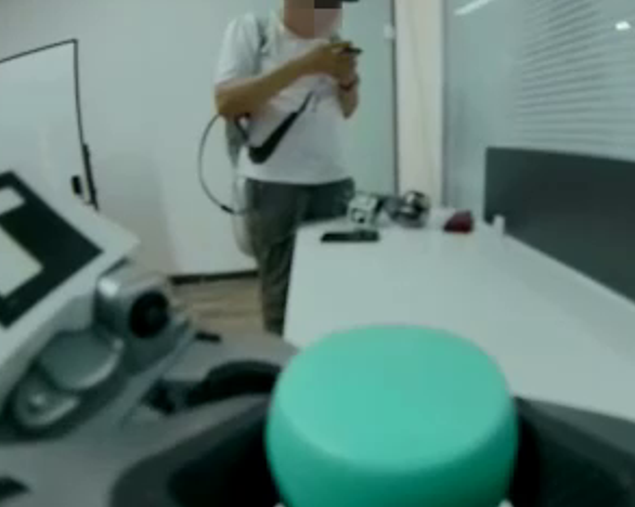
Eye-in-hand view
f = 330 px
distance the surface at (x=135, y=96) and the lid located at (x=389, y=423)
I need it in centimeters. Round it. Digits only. 289
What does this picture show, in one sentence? It shows a close view of a smooth teal object, with a person in a white T-shirt standing by a white table in the background.
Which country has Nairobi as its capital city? Nairobi is the capital of Kenya.
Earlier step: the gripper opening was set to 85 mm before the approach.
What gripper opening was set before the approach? The gripper opening was set to 85 mm.
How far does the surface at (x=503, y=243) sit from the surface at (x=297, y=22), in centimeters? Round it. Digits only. 95
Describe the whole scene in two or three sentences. A rounded teal object fills the foreground, with grey and black equipment around it. Behind it, a person in a white T-shirt and dark trousers stands beside a white table with a few small items at its far end. The room has pale walls, a whiteboard on the left and a dark divider along the right side of the table.
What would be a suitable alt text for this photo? A rounded teal object in front of a white table, with a person standing in an office-like room.
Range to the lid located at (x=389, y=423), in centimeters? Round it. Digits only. 6
